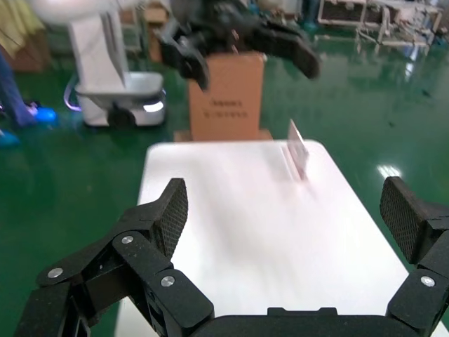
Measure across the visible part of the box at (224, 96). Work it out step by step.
Real size: about 37.0 cm
Endpoints: (189, 97), (261, 96)
Size in the image = sqrt((261 - 189)^2 + (97 - 96)^2) = 72 px
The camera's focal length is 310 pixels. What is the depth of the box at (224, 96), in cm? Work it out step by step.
Distance = focal length * real size / size in the image = 310 * 37.0 / 72 = 159.3 cm
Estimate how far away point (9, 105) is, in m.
2.25
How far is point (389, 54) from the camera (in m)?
4.42
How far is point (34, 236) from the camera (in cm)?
159.7
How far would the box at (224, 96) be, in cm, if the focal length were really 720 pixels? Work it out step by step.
Distance = focal length * real size / size in the image = 720 * 37.0 / 72 = 370.0 cm
